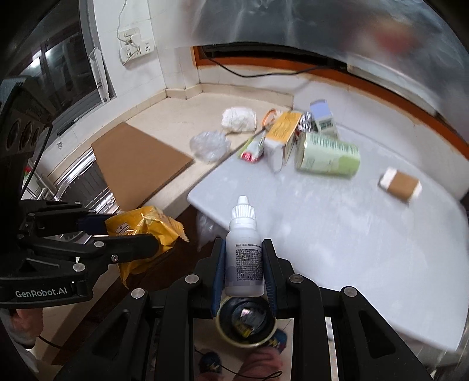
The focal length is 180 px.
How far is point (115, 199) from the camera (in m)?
0.284
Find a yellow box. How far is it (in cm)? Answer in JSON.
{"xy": [283, 133], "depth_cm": 29.8}
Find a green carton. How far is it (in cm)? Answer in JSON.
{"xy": [327, 155], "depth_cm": 27.0}
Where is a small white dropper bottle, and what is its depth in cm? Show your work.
Position in the image: (245, 258)
Edge pixels: (225, 246), (261, 246)
Span in pixels = 261 - 225 = 36 px
Real span ≈ 2.3 cm
Depth = focal length · real span / span in pixels = 180 · 2.3 / 36 = 11.5 cm
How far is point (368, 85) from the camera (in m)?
0.288
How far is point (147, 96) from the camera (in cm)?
66.4
